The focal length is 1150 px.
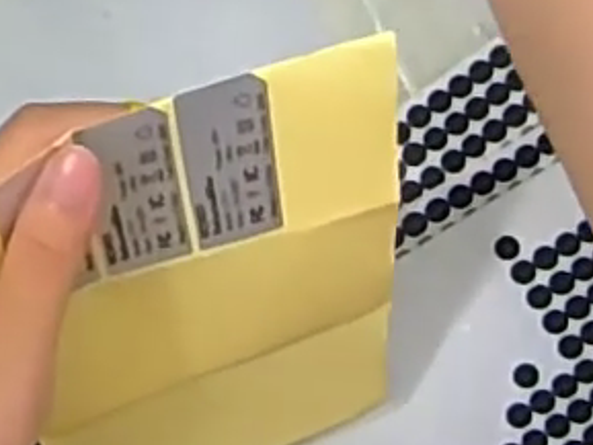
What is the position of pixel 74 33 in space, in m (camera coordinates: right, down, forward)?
(-0.090, -0.076, 0.463)

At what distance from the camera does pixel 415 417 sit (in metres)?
0.46

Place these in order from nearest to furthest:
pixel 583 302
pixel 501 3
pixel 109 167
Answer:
pixel 109 167, pixel 501 3, pixel 583 302

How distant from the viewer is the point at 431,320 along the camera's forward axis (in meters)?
0.46

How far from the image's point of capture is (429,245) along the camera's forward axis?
467 mm

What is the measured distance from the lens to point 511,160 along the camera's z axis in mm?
478

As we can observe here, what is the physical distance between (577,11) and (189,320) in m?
0.16

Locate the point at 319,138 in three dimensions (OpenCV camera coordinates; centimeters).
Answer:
(0.6, -2.2, 31.0)

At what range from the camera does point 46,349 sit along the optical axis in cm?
27.6

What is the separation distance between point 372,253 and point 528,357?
5.61 inches

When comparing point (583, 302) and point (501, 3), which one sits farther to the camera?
point (583, 302)

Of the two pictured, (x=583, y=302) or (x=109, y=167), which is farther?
(x=583, y=302)

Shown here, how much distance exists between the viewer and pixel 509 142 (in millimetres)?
481

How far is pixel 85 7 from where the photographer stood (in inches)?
18.32

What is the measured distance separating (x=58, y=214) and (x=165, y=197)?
39mm

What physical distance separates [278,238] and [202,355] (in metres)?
0.05

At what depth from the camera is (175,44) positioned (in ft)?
1.54

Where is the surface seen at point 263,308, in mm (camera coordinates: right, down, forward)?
(-10, 26, 350)

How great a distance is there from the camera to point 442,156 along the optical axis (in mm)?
478

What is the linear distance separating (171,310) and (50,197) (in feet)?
0.24

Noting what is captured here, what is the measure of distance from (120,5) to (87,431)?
0.19 meters

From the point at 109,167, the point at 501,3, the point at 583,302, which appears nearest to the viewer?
the point at 109,167

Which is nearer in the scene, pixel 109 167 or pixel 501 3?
pixel 109 167
